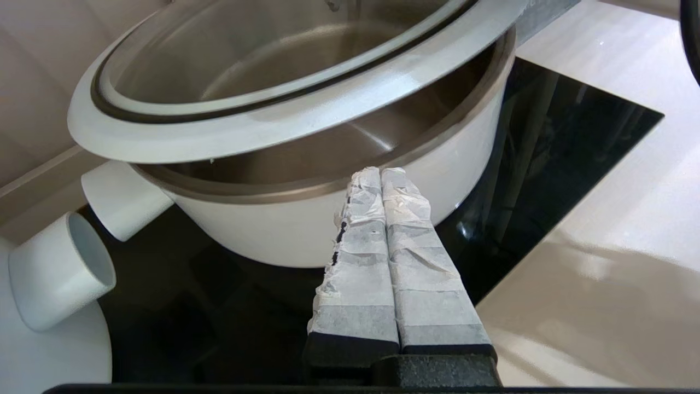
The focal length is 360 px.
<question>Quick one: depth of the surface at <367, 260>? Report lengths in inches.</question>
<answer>4 inches</answer>
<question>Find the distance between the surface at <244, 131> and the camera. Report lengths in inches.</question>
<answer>7 inches</answer>
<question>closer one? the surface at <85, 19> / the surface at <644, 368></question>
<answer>the surface at <644, 368></answer>
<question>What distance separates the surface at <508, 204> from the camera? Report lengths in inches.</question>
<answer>12 inches</answer>
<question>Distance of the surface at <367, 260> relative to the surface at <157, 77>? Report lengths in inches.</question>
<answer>13 inches</answer>
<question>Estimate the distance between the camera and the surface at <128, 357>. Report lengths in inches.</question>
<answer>11 inches</answer>
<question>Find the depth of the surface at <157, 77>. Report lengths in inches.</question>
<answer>13 inches</answer>
